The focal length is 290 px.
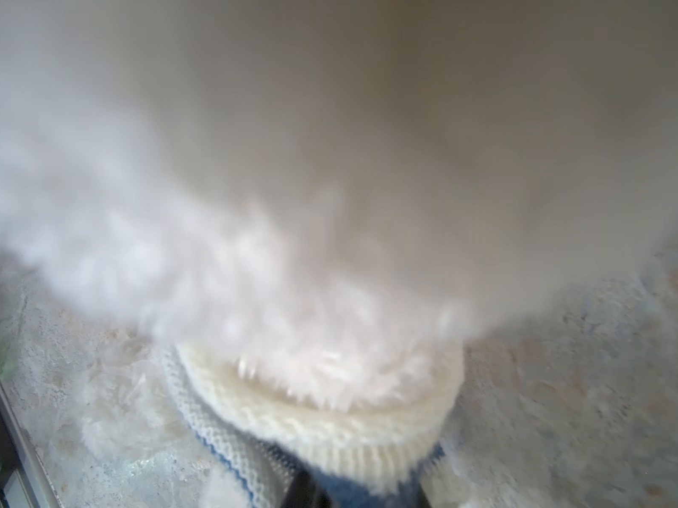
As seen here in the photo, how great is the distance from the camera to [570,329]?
0.406ft

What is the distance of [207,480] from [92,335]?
16.0 cm

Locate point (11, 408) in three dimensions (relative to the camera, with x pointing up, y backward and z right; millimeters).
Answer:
(-135, -269, -307)

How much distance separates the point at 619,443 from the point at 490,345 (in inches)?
2.28

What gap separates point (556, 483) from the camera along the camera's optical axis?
0.370 feet

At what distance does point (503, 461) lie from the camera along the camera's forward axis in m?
0.121

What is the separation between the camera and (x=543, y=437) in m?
0.118

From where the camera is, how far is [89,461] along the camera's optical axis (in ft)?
0.717

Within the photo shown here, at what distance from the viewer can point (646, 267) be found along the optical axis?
0.390 feet

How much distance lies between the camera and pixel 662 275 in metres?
0.116

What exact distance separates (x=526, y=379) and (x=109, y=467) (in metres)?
0.288

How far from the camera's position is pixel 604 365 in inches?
4.57

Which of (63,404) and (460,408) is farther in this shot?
(63,404)

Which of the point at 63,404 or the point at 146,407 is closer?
the point at 146,407

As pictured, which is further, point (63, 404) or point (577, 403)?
point (63, 404)

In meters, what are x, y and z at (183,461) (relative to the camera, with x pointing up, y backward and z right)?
(-0.130, -0.186, -0.104)

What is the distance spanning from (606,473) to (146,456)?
268 millimetres
